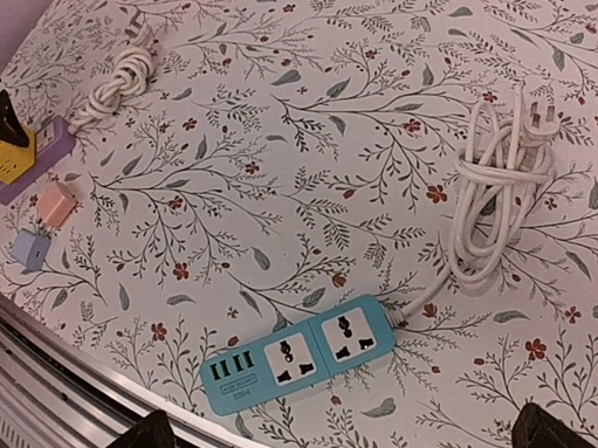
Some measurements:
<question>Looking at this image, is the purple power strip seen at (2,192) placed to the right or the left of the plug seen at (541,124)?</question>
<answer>left</answer>
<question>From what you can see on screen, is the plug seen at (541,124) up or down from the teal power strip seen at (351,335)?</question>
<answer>up</answer>
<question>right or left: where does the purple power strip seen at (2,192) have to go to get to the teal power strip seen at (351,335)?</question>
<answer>right</answer>
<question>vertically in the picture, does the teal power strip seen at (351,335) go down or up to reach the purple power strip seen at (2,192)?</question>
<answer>up</answer>
